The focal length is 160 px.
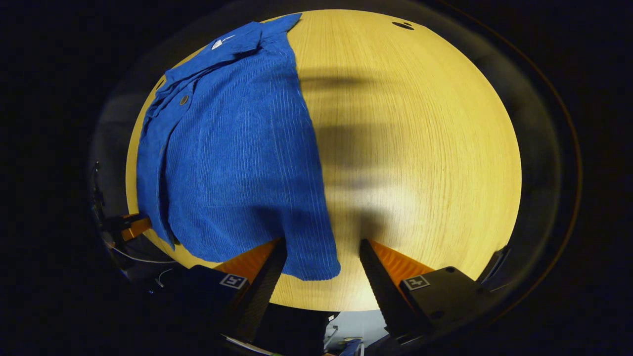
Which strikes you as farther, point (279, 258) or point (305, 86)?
point (305, 86)

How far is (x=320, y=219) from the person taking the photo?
0.132 m

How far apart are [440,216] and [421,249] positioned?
4.4 cm

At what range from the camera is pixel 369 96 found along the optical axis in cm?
13.4

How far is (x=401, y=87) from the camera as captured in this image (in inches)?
5.03

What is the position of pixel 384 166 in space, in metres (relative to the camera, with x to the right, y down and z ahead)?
(0.060, -0.016, 0.132)

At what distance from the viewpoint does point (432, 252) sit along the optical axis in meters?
0.120

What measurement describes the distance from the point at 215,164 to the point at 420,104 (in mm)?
244

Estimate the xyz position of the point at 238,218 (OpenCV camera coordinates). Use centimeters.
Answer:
(-8.3, 4.4, 14.7)

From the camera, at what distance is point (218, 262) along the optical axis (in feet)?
0.517

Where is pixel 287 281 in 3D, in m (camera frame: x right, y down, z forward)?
(-0.035, 0.131, 0.147)

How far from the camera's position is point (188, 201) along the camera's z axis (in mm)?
159

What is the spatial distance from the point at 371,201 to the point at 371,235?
36 mm

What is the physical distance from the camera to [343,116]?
13.8cm

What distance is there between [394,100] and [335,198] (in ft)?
0.431

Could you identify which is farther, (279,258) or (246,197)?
(246,197)

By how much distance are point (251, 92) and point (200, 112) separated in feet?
0.291

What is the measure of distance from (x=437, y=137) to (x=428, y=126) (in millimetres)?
16

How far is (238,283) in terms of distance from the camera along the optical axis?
0.059 metres

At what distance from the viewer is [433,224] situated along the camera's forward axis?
0.122 m
